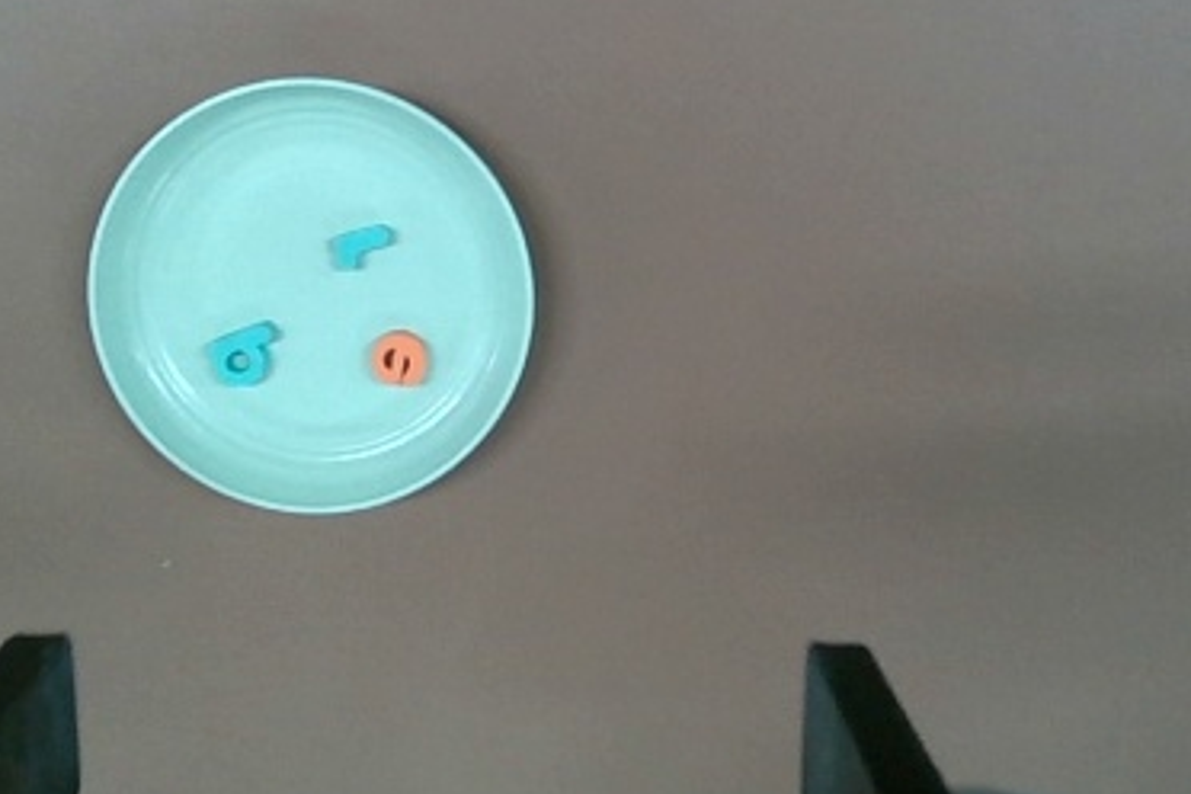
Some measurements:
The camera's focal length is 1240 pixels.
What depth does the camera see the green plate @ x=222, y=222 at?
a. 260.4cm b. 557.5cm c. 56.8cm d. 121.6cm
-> c
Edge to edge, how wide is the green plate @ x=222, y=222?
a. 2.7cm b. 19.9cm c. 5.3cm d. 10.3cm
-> b
